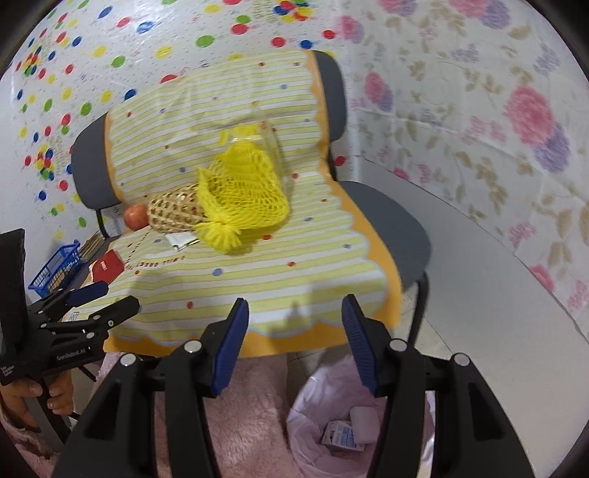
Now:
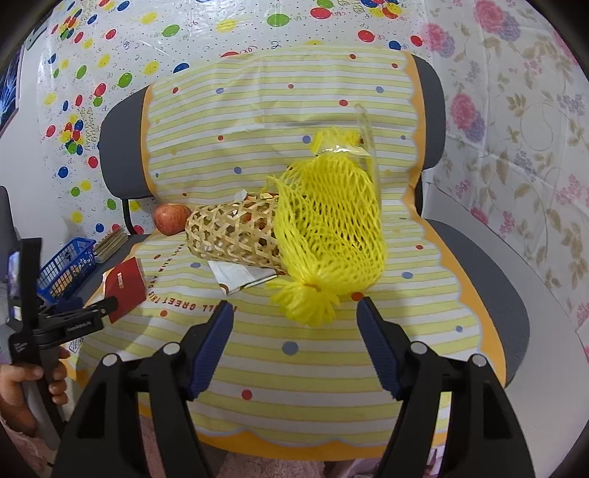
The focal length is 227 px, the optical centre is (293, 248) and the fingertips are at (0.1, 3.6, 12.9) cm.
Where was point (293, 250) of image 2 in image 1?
[206, 204]
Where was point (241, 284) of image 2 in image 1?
[187, 242]
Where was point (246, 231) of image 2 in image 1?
[185, 204]
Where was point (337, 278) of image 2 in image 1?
[238, 218]
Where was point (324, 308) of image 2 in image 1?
[228, 235]
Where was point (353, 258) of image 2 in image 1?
[255, 209]
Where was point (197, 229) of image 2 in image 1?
[154, 211]
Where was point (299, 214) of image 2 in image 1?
[217, 186]
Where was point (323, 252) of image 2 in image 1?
[230, 205]
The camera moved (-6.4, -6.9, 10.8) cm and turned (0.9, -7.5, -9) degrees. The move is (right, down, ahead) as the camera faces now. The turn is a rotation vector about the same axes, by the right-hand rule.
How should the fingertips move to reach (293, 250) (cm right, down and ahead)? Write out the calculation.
Match in image 1: (206, 204)
Lens distortion: too large to triangulate
Depth by eye ≈ 18.1 cm
Right of the camera = (x − centre x) × depth ÷ focal length = (293 − 293) × 18.1 ÷ 227 = 0.0 cm
Down from the camera = (y − centre y) × depth ÷ focal length = (250 − 248) × 18.1 ÷ 227 = 0.2 cm
Offset = (right, down, depth) − fingertips = (0.0, 0.2, 18.1) − (0.1, 3.6, 12.9) = (-0.1, -3.4, 5.2) cm
Between the fingers? no
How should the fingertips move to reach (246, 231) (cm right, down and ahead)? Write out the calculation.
Match in image 1: (185, 204)
Lens distortion: too large to triangulate
Depth by eye ≈ 23.4 cm
Right of the camera = (x − centre x) × depth ÷ focal length = (246 − 293) × 23.4 ÷ 227 = -4.8 cm
Down from the camera = (y − centre y) × depth ÷ focal length = (231 − 248) × 23.4 ÷ 227 = -1.8 cm
Offset = (right, down, depth) − fingertips = (-4.8, -1.8, 23.4) − (0.1, 3.6, 12.9) = (-4.9, -5.4, 10.5) cm
Between the fingers? no
